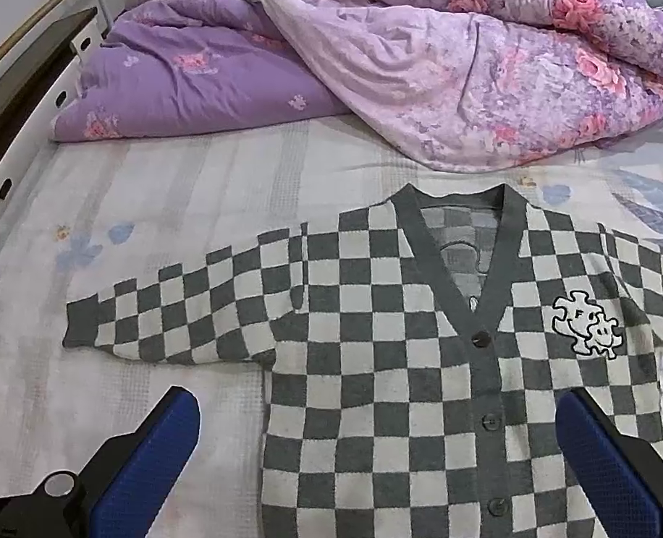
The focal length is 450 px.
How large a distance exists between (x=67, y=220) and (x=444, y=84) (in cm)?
86.0

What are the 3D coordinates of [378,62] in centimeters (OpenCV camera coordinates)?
(9.1, -43.0, 85.2)

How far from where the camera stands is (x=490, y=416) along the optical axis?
0.546 m

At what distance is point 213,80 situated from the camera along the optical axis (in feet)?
3.106

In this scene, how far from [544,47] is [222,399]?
91.9 cm

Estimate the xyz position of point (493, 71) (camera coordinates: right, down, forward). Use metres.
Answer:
(0.327, -0.414, 0.814)

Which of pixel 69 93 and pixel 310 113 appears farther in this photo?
pixel 69 93

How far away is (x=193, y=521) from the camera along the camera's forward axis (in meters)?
0.519

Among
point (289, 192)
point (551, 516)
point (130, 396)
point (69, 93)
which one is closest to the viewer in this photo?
point (551, 516)

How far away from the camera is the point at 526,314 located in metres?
0.624

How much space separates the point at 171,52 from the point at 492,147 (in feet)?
2.813

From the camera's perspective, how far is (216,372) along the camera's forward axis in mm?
641

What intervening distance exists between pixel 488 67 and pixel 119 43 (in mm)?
1041

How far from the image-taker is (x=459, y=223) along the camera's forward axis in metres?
0.736

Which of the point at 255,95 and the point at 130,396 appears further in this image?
the point at 255,95

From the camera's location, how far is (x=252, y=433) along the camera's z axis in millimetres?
583

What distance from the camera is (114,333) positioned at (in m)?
0.686
